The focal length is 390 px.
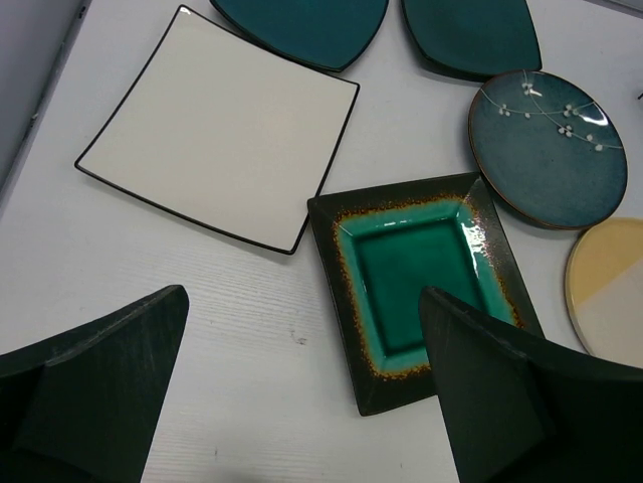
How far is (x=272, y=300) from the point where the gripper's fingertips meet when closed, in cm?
22.7

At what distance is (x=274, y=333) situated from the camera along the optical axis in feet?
1.193

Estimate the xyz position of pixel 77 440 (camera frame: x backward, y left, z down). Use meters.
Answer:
(-0.082, 0.051, 0.040)

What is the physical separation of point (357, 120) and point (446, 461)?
0.358 metres

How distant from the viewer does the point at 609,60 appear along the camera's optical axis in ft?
1.765

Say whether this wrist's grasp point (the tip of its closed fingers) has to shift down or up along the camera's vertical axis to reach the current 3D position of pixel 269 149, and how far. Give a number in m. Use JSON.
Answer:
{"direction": "up", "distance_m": 0.120}

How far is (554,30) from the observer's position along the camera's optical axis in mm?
534

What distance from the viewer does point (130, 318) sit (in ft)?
0.347

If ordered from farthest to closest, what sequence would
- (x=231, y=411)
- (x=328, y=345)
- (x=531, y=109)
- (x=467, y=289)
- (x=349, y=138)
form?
(x=531, y=109), (x=349, y=138), (x=467, y=289), (x=328, y=345), (x=231, y=411)

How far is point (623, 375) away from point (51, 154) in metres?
0.443

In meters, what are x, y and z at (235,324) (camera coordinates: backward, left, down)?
(-0.359, 0.075, 0.070)

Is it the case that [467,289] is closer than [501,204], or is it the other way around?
[467,289]

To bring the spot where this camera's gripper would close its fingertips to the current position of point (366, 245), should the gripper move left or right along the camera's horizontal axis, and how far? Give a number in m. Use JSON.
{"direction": "right", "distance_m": 0.054}

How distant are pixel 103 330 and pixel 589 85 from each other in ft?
2.100

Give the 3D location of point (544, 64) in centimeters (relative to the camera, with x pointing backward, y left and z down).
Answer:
(-51.4, -30.0, -24.2)

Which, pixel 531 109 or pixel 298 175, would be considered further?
pixel 531 109

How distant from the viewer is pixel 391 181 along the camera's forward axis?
1.401 feet

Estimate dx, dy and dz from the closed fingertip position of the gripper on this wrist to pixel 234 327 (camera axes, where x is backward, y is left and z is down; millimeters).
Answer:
(-209, 70, 56)

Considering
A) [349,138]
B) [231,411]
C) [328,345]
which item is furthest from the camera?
[349,138]

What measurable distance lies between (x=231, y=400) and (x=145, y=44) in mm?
374

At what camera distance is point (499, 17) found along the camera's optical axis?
1.650 feet

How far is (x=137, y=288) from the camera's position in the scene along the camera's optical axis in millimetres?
352

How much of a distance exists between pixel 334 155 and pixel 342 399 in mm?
246

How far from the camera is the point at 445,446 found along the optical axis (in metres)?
0.365

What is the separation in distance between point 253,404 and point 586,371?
0.319 meters

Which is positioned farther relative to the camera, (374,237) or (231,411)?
(374,237)

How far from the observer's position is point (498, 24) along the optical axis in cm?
50.0
